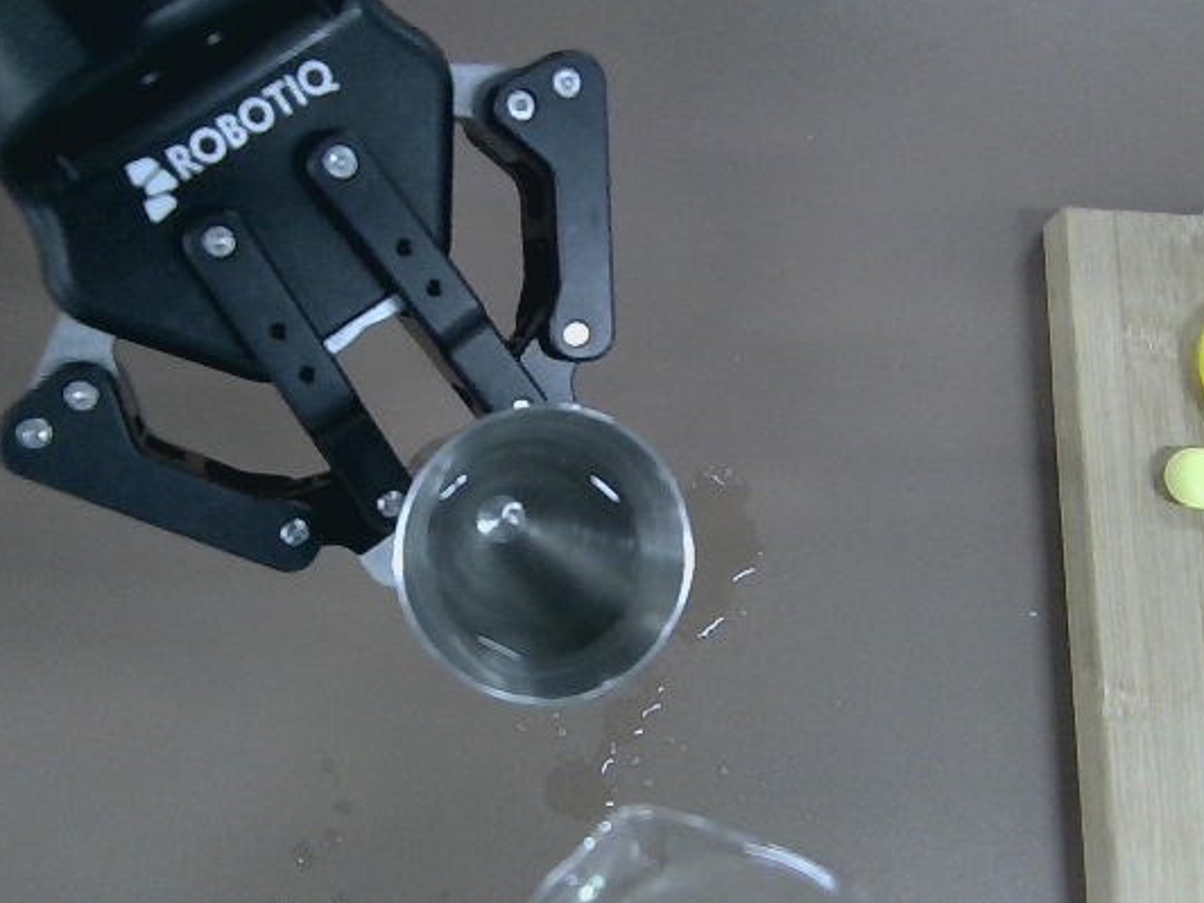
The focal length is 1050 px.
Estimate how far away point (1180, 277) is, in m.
0.396
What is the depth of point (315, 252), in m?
0.197
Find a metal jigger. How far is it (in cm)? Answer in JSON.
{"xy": [542, 544], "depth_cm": 19.2}
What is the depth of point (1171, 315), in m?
0.392
